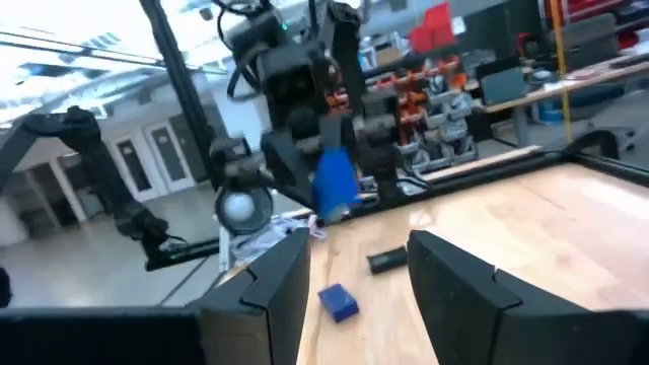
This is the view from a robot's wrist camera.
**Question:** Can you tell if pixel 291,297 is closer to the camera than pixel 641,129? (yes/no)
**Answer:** yes

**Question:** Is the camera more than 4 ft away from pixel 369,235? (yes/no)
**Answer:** no

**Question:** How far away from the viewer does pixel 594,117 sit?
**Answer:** 10.3 ft

